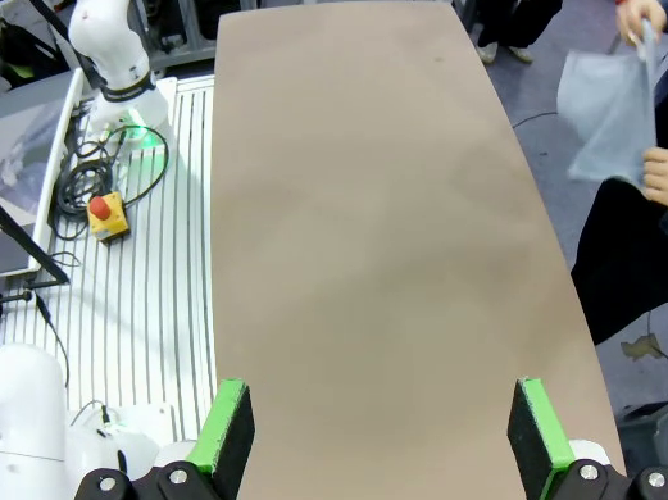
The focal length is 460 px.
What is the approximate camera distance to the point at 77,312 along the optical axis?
33.34 inches

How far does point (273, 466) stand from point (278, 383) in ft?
0.391

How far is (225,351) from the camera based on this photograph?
0.670 metres

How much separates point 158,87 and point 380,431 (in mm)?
895

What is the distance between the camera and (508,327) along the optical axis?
0.690 meters

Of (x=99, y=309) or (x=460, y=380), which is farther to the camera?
(x=99, y=309)

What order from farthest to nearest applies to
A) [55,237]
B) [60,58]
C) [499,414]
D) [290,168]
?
[60,58]
[55,237]
[290,168]
[499,414]

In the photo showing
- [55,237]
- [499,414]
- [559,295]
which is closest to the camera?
[499,414]

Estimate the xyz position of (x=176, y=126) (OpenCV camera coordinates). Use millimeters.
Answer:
(-386, -303, 1068)

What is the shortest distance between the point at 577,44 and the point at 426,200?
2491mm

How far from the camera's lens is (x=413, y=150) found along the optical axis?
84.9 cm

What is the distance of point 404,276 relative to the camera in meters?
0.730

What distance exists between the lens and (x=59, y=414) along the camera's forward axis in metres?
0.424

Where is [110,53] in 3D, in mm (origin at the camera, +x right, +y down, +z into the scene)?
(-445, -392, 794)

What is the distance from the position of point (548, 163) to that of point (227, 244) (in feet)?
5.727

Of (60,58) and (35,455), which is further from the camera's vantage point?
(60,58)

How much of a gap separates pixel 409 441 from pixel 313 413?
0.466ft

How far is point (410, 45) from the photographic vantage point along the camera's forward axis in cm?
99.9

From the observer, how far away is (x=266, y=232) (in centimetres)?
76.5

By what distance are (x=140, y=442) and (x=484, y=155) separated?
2.627ft

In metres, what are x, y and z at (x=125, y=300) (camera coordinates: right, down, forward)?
(-0.416, 0.096, 0.858)

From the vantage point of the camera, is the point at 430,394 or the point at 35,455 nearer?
the point at 35,455

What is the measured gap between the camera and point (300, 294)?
715 mm
